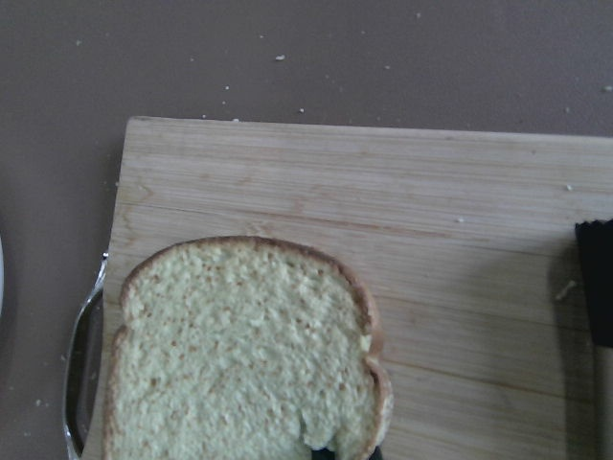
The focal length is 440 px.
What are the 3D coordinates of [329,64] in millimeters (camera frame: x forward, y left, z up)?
(200, -10, 74)

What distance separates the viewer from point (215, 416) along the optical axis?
166 millimetres

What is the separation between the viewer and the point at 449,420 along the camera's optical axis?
15.7cm

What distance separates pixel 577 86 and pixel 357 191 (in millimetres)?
92

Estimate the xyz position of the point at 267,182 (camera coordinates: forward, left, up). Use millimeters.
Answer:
(186, 17, 19)

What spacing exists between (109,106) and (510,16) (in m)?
0.197

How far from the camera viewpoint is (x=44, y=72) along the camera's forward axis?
252 mm

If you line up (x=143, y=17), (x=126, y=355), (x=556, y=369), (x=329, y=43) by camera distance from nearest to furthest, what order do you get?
(x=556, y=369) < (x=126, y=355) < (x=329, y=43) < (x=143, y=17)

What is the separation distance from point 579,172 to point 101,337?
21.8 cm

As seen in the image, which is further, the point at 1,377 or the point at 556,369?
the point at 1,377

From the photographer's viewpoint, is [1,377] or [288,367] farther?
[1,377]

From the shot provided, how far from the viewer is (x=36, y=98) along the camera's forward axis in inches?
9.90

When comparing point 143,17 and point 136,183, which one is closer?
point 136,183

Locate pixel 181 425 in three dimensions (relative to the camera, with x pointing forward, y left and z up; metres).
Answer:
(0.169, 0.048, -0.075)

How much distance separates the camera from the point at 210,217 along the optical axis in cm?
19.3

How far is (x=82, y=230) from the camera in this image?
233 mm

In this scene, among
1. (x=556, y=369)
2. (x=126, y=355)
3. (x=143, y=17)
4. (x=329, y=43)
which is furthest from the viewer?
(x=143, y=17)

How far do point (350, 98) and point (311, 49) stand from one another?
0.031m

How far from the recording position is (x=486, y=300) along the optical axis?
0.156 m

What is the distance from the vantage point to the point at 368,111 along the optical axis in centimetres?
19.3

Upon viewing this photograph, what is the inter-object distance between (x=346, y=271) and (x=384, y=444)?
0.067 m

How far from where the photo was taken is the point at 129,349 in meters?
0.177

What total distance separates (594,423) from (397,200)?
98 millimetres
